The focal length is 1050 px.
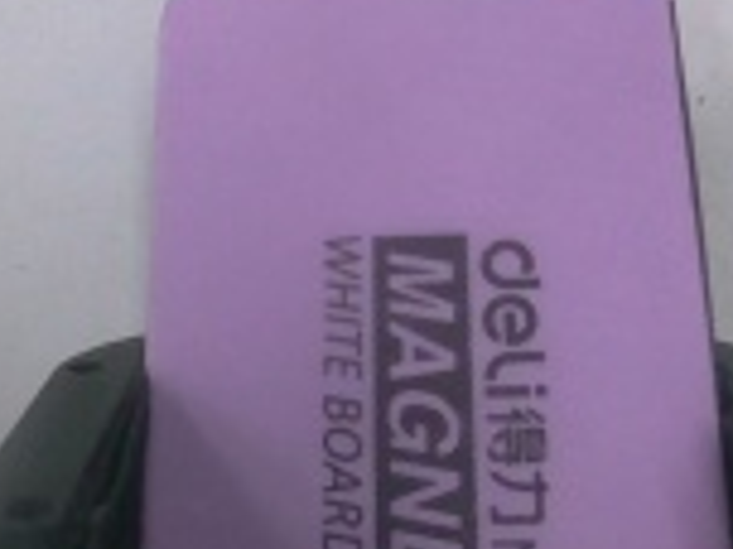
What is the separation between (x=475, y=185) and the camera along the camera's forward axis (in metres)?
0.088

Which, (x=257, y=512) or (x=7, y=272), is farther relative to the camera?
(x=7, y=272)

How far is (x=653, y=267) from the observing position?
0.085 m

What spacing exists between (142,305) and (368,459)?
50mm

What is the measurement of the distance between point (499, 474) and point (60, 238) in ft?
0.227

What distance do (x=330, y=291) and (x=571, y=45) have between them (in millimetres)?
29

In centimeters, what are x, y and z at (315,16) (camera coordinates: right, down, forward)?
(-0.4, -2.2, 9.2)

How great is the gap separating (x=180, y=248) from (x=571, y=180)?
0.108ft

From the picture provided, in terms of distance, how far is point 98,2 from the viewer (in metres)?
0.141

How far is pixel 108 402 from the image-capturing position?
0.083m

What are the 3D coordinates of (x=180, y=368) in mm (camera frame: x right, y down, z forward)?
(-16, 8, 87)

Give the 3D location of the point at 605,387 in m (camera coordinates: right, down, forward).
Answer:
(0.019, 0.009, 0.084)

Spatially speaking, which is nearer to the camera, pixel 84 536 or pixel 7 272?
pixel 84 536

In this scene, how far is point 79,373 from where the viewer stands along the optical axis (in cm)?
8.9

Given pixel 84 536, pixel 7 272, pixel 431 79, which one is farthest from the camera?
pixel 7 272

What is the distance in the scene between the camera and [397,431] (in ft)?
0.275

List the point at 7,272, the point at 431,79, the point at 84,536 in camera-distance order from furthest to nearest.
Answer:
the point at 7,272 → the point at 431,79 → the point at 84,536

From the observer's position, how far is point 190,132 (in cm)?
9.1

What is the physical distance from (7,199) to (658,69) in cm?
8.1

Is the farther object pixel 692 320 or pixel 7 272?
pixel 7 272

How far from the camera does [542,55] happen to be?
0.089 meters

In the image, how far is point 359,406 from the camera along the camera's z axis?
0.277 feet
